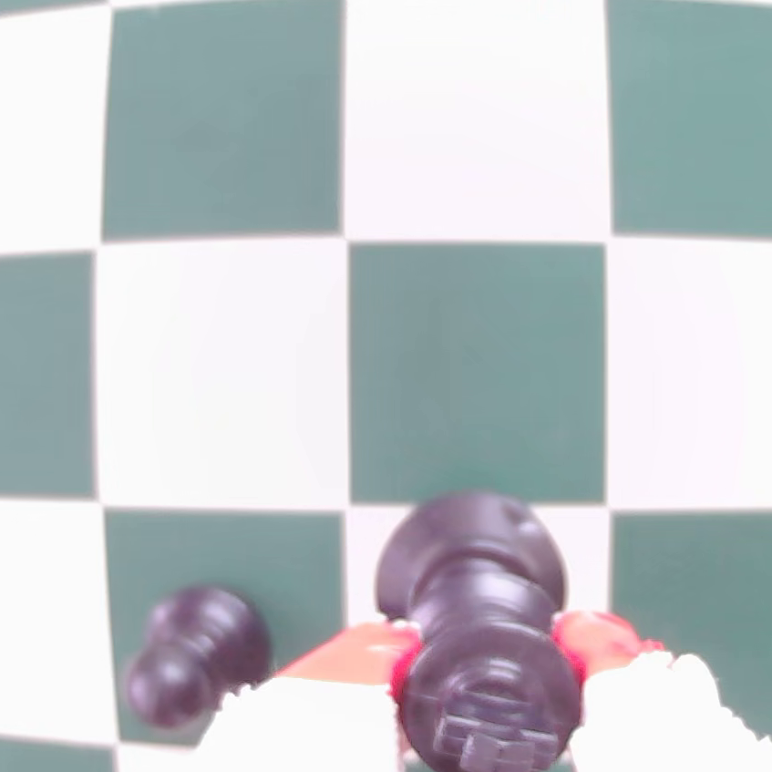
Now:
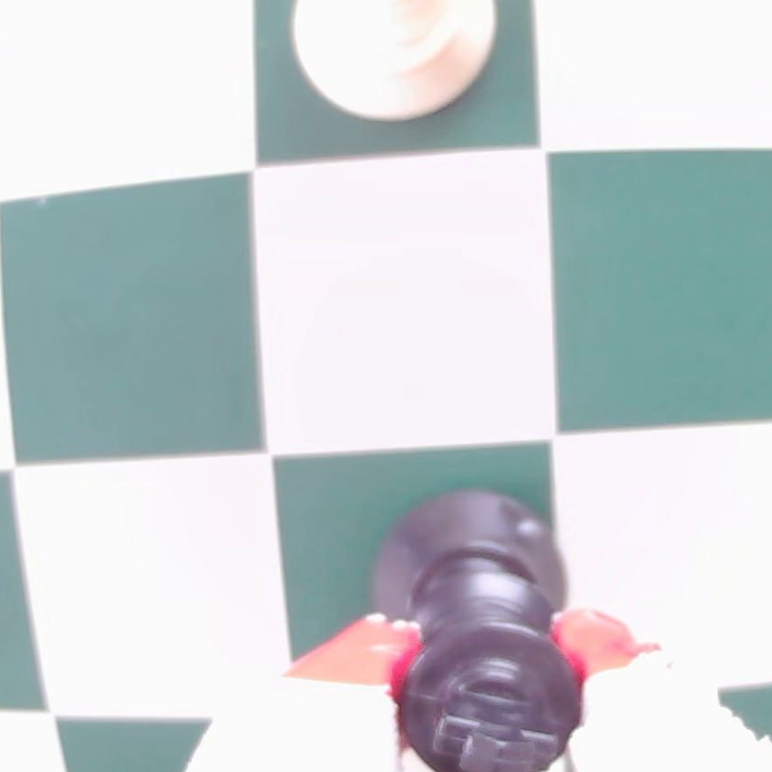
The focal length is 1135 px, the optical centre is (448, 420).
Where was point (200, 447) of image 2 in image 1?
[279, 226]
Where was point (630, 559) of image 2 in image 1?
[676, 351]
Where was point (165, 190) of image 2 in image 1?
[268, 4]
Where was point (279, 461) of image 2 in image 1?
[352, 240]
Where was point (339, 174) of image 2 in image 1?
out of view
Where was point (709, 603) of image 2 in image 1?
[751, 402]
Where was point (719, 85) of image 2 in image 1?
out of view
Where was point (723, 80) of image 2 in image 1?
out of view
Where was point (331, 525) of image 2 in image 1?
[397, 302]
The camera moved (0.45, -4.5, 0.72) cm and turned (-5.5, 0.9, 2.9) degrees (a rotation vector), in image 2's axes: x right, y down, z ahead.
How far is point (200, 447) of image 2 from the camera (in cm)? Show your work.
Same point in image 1: (279, 226)
Lens distortion: small
Without the rotation = (279, 226) rotated by (5.5, -0.9, -2.9) degrees = (244, 121)
Shift in y = 121 - 447 = -326 px
Pixels from centre = 121 - 420 = -299 px
Depth = (focal length × move down - pixels from centre × move ahead) / shift = (1135 × (-4.5) - (-299) × 0.72) / (-326) = (-5107.5 - (-215.28)) / (-326) = -4892.22 / (-326) = 15.0 cm
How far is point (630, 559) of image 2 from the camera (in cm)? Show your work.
Same point in image 1: (676, 351)
Lens distortion: small
Without the rotation = (676, 351) rotated by (5.5, -0.9, -2.9) degrees = (653, 230)
Shift in y = 230 - 559 = -329 px
Pixels from centre = 230 - 420 = -190 px
Depth = (focal length × move down - pixels from centre × move ahead) / shift = (1135 × (-4.5) - (-190) × 0.72) / (-329) = (-5107.5 - (-136.8)) / (-329) = -4970.7 / (-329) = 15.1 cm
